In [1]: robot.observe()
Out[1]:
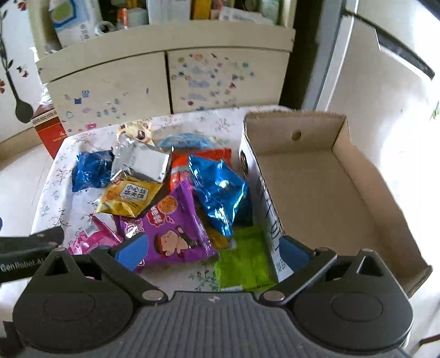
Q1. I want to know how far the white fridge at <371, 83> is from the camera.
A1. 0.326 m

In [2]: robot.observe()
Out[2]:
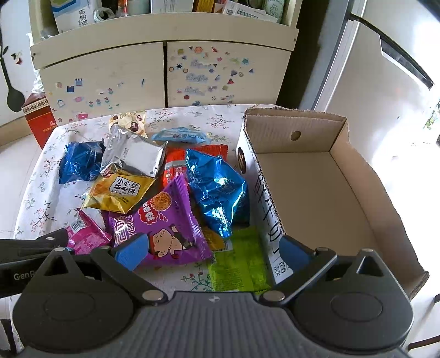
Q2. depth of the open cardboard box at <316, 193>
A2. 0.281 m

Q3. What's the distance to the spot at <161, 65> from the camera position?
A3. 0.329 m

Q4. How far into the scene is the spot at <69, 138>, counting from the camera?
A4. 0.325 m

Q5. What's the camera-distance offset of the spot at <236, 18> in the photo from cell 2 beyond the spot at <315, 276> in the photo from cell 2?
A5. 0.216 m

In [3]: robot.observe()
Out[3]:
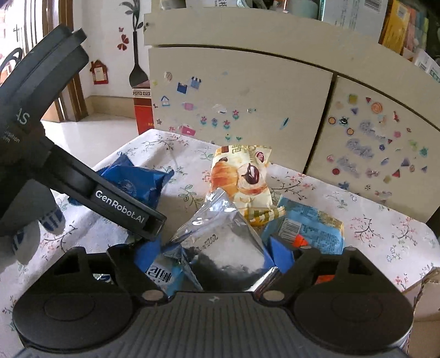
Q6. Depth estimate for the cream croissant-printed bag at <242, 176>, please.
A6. 0.190 m

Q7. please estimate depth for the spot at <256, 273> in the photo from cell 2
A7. 0.198 m

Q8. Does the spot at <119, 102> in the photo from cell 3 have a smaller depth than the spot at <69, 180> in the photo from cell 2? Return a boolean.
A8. False

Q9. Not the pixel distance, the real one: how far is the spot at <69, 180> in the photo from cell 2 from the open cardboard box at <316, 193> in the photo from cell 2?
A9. 0.361 m

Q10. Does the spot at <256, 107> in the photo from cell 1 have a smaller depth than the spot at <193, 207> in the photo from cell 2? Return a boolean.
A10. False

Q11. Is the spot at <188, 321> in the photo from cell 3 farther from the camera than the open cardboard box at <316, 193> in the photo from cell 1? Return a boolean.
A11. False

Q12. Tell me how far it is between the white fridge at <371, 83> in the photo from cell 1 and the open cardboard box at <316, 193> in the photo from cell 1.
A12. 0.336 m

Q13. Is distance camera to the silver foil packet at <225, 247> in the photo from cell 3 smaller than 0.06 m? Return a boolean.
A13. False

